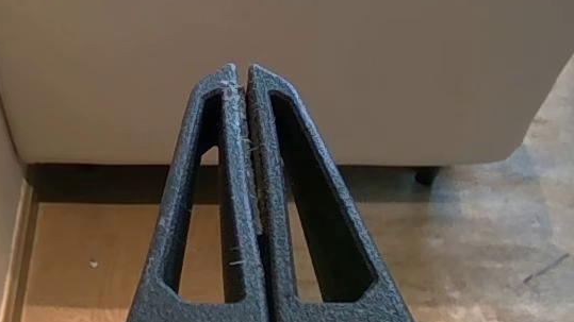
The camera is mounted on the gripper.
<question>Which sits further from the lens, the spot at column 51, row 232 or the spot at column 137, row 94?</question>
<answer>spot at column 51, row 232</answer>
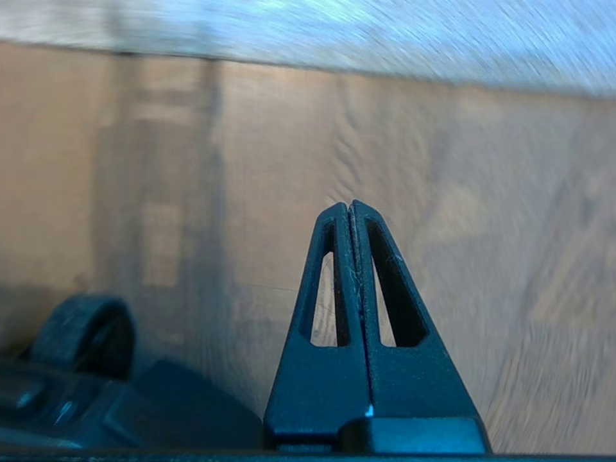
<question>Which sits further from the lens, the spot at column 239, row 367 or the spot at column 271, row 152?</question>
<answer>spot at column 239, row 367</answer>
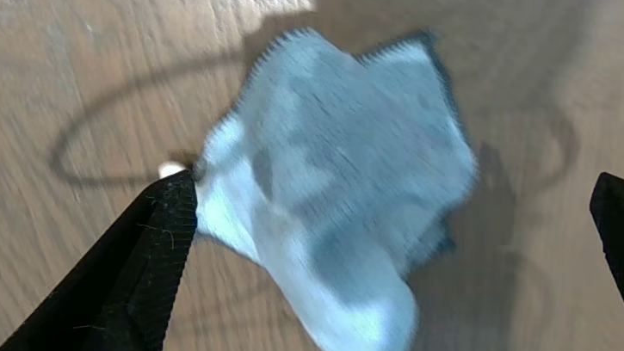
<question>Which sits further from the lens, the spot at column 148, row 130 or the spot at column 392, row 252?</question>
<answer>spot at column 148, row 130</answer>
